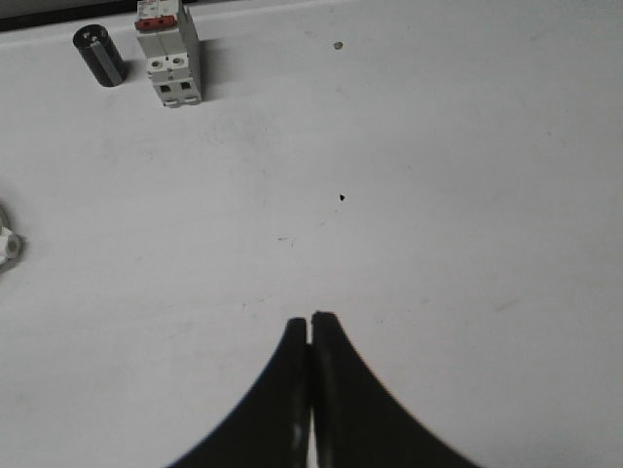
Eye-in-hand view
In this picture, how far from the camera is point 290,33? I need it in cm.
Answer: About 46.7 centimetres
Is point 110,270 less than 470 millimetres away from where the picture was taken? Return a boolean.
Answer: True
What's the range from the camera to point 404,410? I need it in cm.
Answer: About 7.5 centimetres
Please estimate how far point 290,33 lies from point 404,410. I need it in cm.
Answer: About 44.6 centimetres
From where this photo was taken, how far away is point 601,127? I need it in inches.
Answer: About 15.2 inches
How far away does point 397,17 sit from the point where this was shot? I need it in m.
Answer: About 0.467 metres
